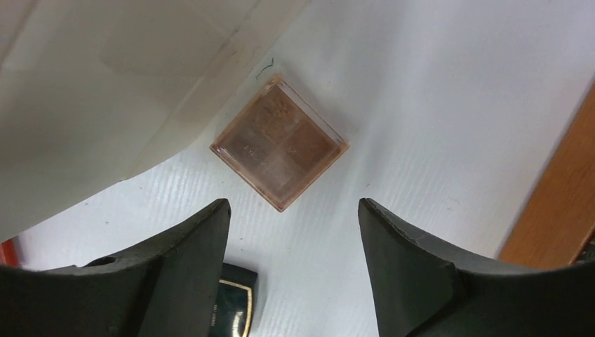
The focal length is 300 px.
How far must I push the gripper forward so the fingertips line up with the eyeshadow palette at pixel (x=278, y=144)? (Unit: centimeters) Answer in JSON. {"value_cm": 6.4}
State the lateral offset of the eyeshadow palette at pixel (x=278, y=144) with respect to the gripper tips. (Unit: centimeters) Answer in JSON. Use signs: + is right. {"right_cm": -1.1}
